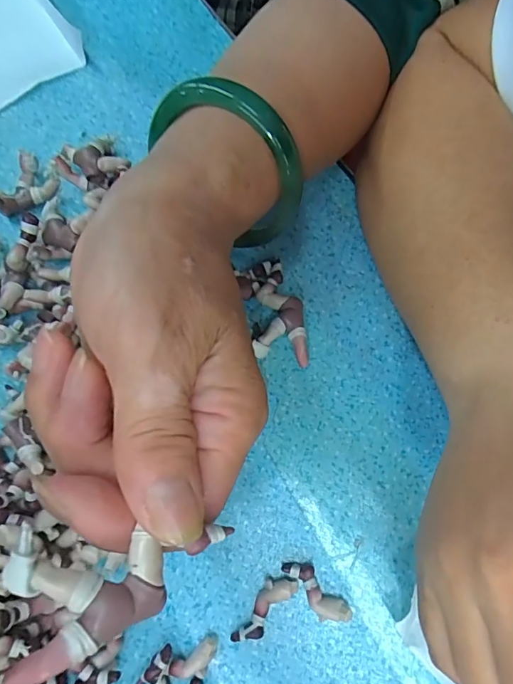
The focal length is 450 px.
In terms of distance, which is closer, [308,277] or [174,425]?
[174,425]

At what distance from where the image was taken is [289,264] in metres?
0.261

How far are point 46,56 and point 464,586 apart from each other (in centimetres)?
37.9

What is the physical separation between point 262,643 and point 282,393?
11.8 cm

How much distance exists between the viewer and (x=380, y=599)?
8.07 inches

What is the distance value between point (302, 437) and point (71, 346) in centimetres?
12.8

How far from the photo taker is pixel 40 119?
30.7 cm

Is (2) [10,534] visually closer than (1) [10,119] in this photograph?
Yes

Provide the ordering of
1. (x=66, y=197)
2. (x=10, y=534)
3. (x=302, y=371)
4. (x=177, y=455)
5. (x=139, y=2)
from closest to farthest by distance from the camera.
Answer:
(x=177, y=455) → (x=10, y=534) → (x=302, y=371) → (x=66, y=197) → (x=139, y=2)

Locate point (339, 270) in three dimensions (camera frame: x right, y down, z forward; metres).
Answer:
(0.048, -0.041, 0.258)

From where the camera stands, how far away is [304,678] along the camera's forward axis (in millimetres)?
199

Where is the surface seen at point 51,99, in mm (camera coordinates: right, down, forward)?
(-130, -155, 310)

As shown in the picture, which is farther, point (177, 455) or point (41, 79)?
point (41, 79)

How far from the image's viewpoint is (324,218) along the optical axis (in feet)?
0.876

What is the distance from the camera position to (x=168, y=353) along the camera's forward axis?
123 mm

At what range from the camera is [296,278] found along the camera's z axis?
0.847ft

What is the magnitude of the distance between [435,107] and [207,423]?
0.187 metres

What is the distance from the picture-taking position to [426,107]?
0.217 meters

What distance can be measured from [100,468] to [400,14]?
0.270 meters

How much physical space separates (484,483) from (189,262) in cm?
11.1

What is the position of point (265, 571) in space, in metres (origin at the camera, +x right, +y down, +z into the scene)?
(0.005, 0.111, 0.212)

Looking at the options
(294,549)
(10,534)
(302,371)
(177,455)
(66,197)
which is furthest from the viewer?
(66,197)

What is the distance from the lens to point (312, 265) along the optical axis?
26.0 centimetres
